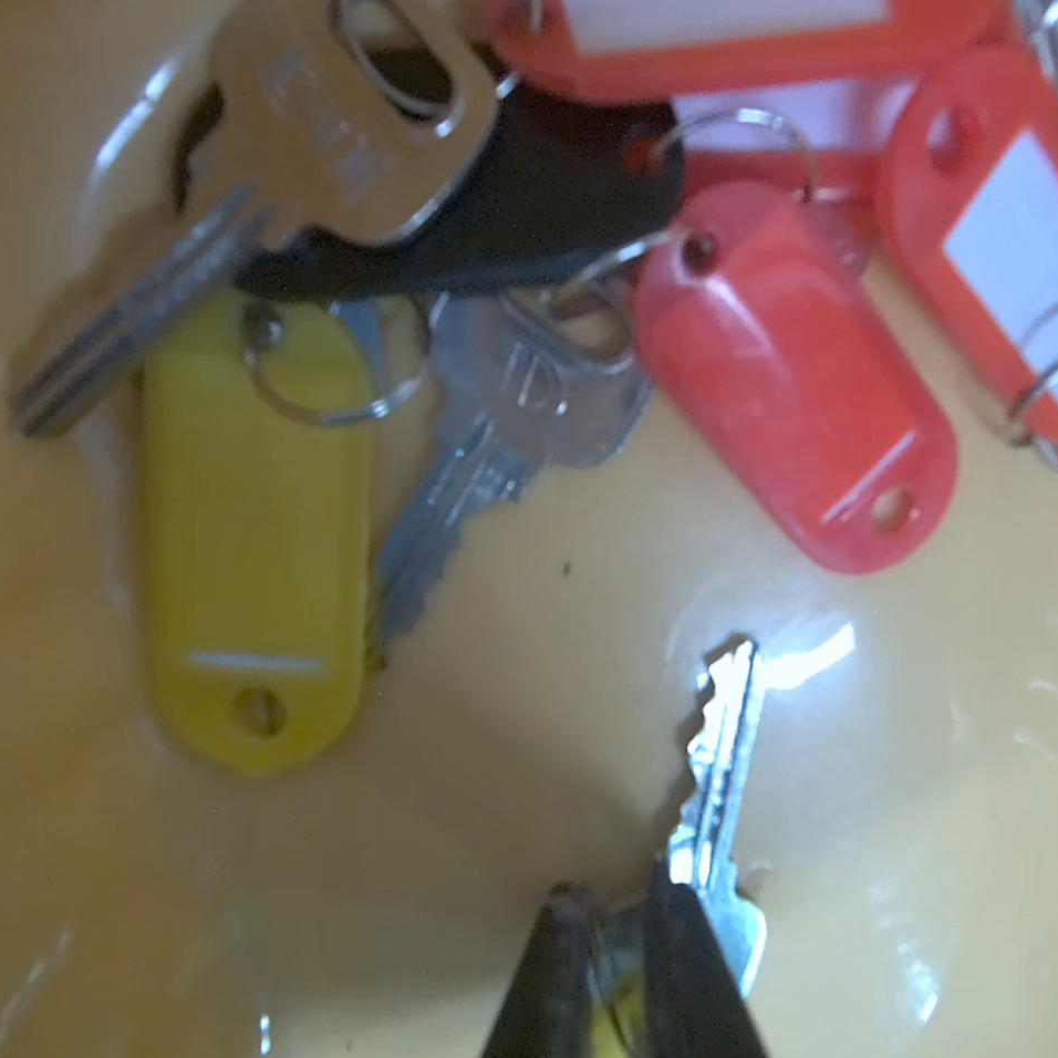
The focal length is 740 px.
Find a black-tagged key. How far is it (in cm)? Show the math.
Position in the image: (560, 194)
Edges: (327, 301), (671, 112)
Size in the image = √((671 - 327)² + (301 - 112)²) = 393 px
Actual size ≈ 3.8 cm
Depth = focal length · actual size / size in the image = 740 · 3.8 / 393 = 7.2 cm
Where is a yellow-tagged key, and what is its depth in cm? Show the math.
Position in the image: (258, 517)
Edges: (144, 532), (367, 532)
Size in the image = 367 - 144 = 223 px
Actual size ≈ 2.2 cm
Depth = focal length · actual size / size in the image = 740 · 2.2 / 223 = 7.3 cm
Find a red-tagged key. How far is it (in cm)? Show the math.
Position in the image: (767, 345)
Edges: (680, 216), (905, 557)
Size in the image = √((905 - 680)² + (557 - 216)²) = 409 px
Actual size ≈ 4.6 cm
Depth = focal length · actual size / size in the image = 740 · 4.6 / 409 = 8.3 cm
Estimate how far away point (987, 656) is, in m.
0.102
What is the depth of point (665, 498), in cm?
9.0
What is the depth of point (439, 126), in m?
0.070
